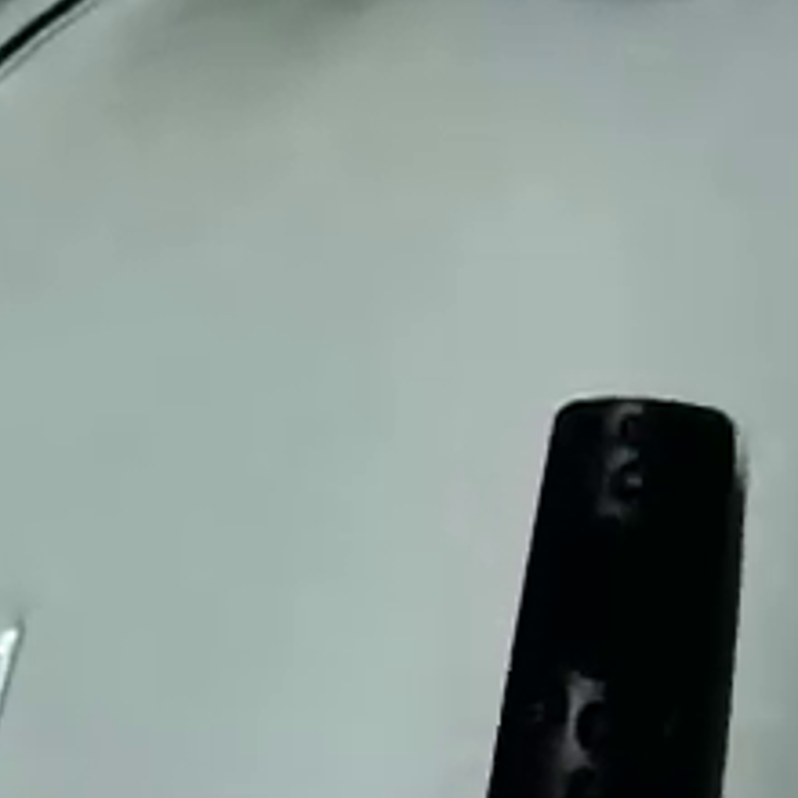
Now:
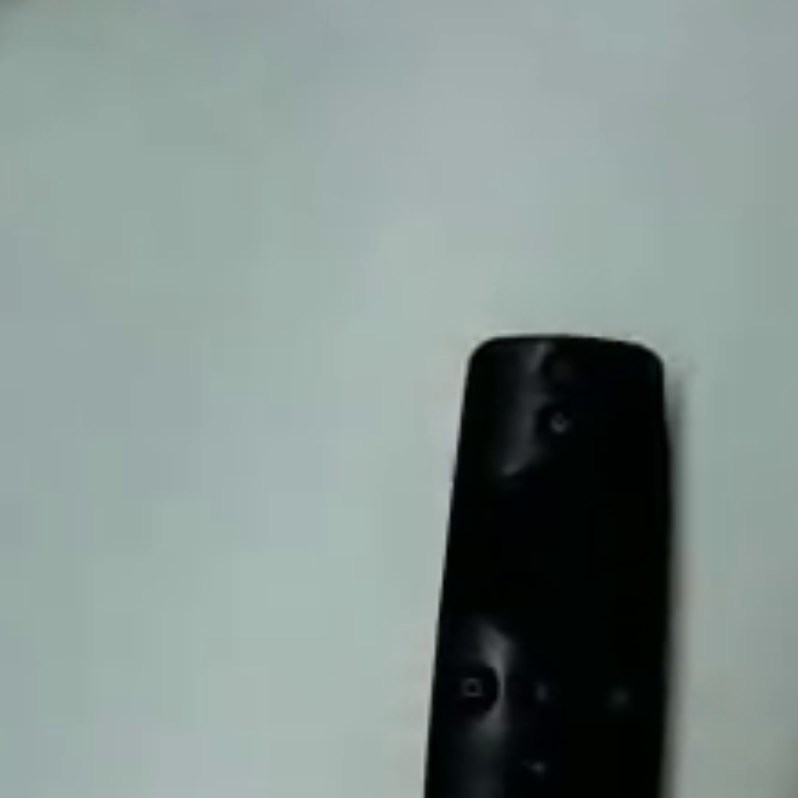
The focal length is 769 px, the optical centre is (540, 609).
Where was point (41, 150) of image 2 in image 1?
[713, 229]
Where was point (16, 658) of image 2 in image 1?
out of view
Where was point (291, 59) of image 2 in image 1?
out of view
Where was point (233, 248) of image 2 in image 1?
out of view
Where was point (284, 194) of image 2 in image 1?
out of view
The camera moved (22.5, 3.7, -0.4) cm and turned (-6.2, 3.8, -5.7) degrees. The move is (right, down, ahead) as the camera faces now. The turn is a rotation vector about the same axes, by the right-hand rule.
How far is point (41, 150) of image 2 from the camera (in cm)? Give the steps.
In image 1: (713, 229)
Lens distortion: too large to triangulate
Depth by eye ≈ 19.2 cm
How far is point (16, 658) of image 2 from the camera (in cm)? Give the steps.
In image 1: out of view, so can't triangulate
Depth by eye ≈ 14.7 cm
